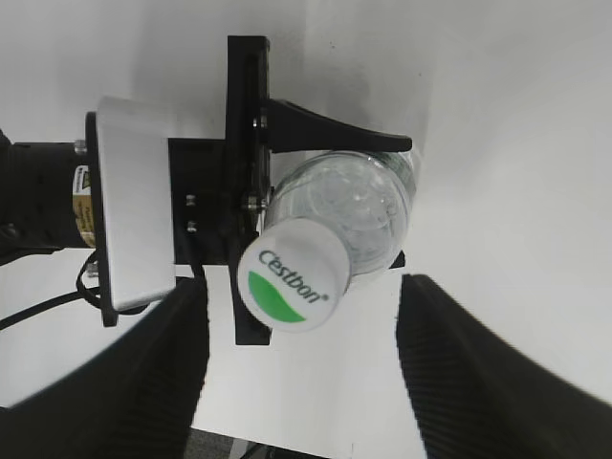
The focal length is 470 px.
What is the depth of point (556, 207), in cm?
27.4
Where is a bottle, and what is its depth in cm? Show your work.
Location: (338, 212)
Endpoints: (271, 202), (391, 263)
Span in the image = √((391 − 271)² + (263 − 202)²) = 135 px
Actual span ≈ 5.3 cm
Depth = focal length × actual span / span in the image = 470 × 5.3 / 135 = 18.5 cm
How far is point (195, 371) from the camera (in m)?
0.108
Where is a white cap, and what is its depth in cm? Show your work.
Location: (294, 272)
Endpoints: (262, 322), (325, 226)
Span in the image = √((325 − 262)² + (322 − 226)²) = 115 px
Actual span ≈ 3.3 cm
Depth = focal length × actual span / span in the image = 470 × 3.3 / 115 = 13.5 cm
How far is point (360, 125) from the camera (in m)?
0.295
